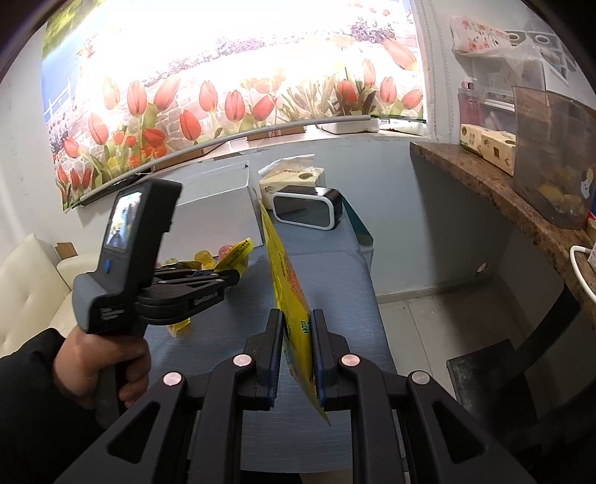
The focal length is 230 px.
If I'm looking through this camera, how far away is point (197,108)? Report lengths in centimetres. 51.6
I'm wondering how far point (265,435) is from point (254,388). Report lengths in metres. 0.165
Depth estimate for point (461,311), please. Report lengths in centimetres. 84.9
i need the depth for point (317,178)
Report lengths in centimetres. 47.1
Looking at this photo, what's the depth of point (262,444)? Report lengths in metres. 0.164
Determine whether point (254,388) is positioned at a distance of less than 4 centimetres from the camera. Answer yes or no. no
